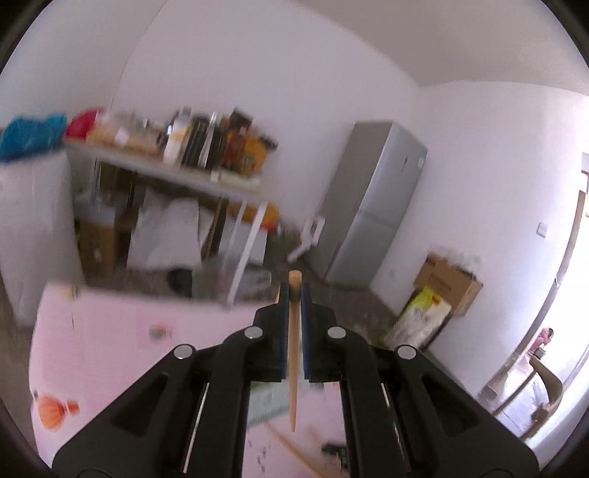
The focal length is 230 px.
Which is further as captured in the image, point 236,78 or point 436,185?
point 436,185

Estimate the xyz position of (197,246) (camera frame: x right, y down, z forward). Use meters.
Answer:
(-0.673, 0.083, 1.444)

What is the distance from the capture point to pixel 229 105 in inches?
69.95

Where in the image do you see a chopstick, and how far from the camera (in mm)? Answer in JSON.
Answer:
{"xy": [293, 353], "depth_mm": 118}

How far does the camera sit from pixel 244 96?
178.7 cm

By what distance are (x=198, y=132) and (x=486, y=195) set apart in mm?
2109

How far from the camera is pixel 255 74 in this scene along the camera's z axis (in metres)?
1.733

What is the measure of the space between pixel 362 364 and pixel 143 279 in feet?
4.675

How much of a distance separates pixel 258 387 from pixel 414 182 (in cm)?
230.1

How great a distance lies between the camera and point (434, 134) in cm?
198.0

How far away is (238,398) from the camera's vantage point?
0.167ft

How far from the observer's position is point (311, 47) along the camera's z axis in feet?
5.794

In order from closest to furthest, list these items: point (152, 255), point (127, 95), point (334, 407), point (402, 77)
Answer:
point (334, 407)
point (152, 255)
point (127, 95)
point (402, 77)

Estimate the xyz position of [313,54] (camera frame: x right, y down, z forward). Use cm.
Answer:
(18.6, -186.4, 180.4)

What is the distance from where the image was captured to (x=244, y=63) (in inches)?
65.23

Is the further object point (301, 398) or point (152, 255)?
point (152, 255)

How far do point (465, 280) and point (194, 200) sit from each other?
1.929 m

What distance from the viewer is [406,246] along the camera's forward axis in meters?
2.112
